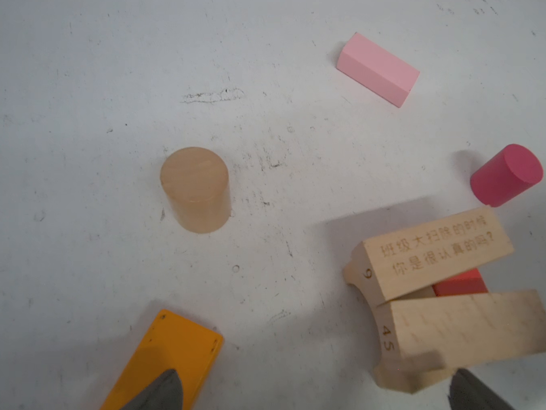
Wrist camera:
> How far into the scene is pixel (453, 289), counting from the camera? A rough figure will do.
12 cm
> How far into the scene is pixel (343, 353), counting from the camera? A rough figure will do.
13 cm
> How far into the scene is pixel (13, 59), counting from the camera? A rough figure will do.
19 cm
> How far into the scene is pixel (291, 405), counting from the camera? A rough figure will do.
11 cm
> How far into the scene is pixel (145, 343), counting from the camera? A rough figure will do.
11 cm
